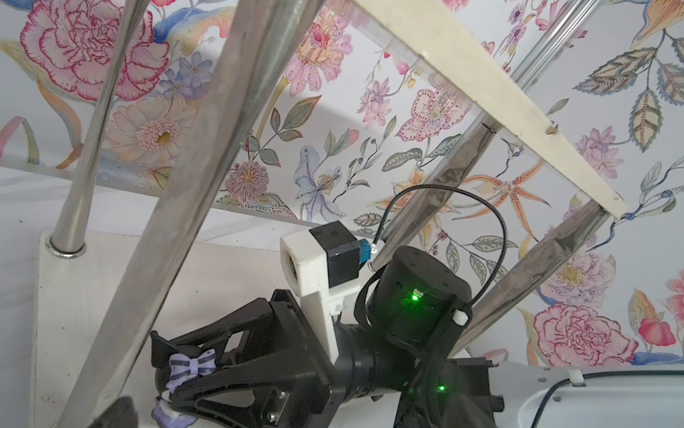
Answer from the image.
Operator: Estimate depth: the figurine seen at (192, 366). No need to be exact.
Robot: 8 inches
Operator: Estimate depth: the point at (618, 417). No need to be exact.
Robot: 11 inches
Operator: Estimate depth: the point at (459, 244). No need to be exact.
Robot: 35 inches
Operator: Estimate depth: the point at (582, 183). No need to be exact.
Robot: 12 inches
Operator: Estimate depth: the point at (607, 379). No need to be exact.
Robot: 11 inches
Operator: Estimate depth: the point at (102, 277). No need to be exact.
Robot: 11 inches
